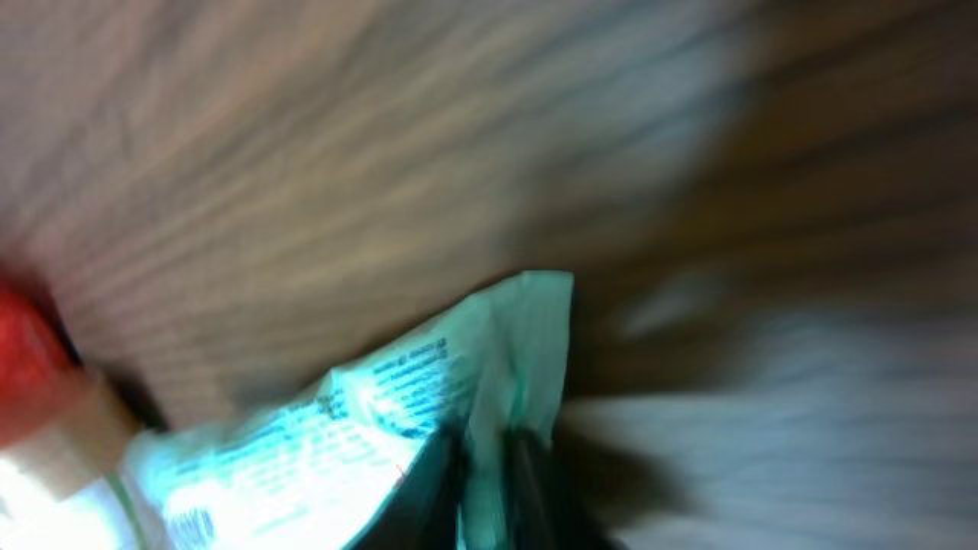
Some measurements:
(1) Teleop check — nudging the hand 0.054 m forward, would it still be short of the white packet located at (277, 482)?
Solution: No.
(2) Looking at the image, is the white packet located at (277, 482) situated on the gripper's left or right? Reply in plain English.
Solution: To center on the white packet located at (277, 482), the arm must translate left.
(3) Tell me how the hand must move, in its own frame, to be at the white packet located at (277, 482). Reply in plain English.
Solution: The hand-frame displacement from the fingertips to the white packet located at (277, 482) is 0.055 m left, 0.034 m down and 0.024 m forward.
